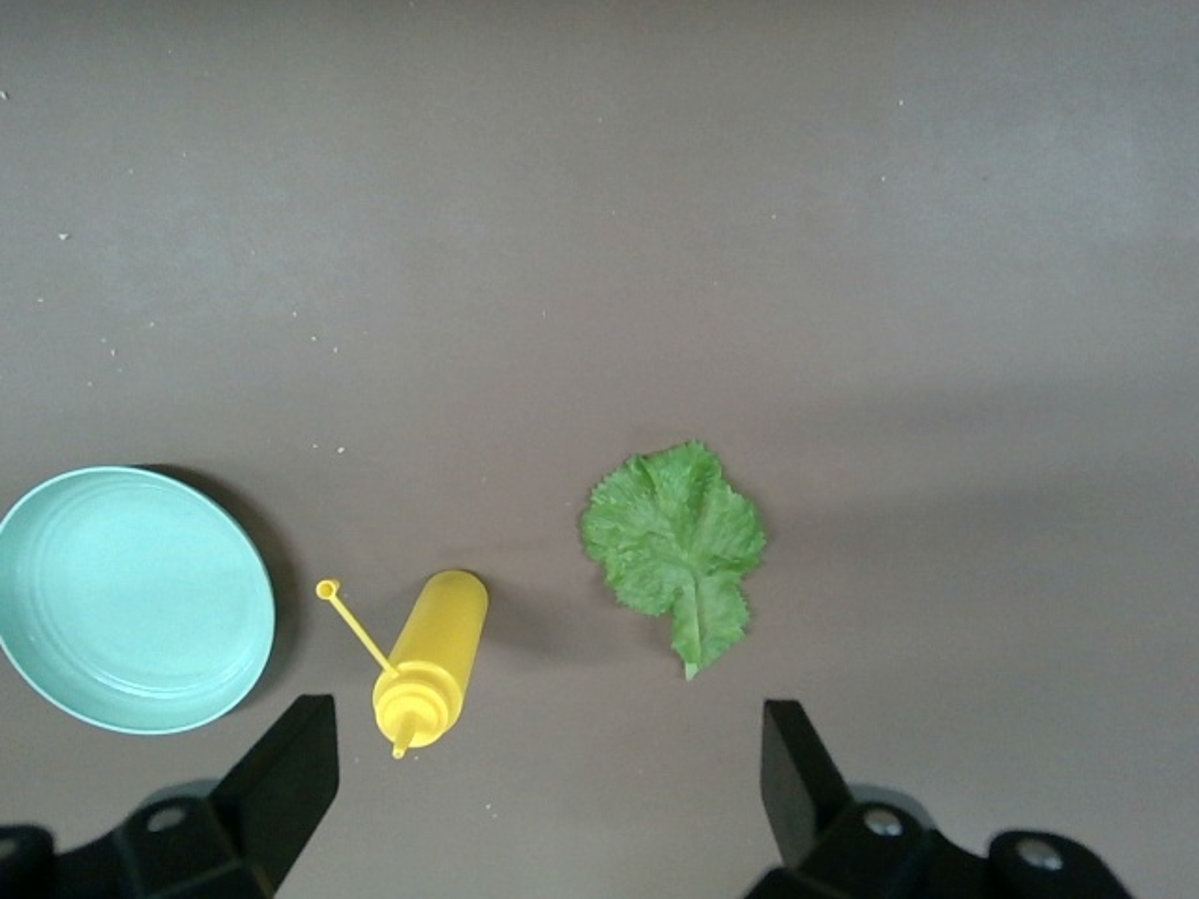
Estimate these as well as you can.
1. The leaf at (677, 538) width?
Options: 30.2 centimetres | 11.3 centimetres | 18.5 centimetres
11.3 centimetres
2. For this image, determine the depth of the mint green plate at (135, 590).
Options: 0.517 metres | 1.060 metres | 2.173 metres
0.517 metres
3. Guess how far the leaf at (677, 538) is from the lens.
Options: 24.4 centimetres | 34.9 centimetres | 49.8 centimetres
49.8 centimetres
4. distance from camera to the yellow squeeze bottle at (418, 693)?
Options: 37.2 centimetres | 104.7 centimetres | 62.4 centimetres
37.2 centimetres
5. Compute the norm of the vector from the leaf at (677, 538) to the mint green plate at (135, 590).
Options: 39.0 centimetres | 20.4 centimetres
39.0 centimetres
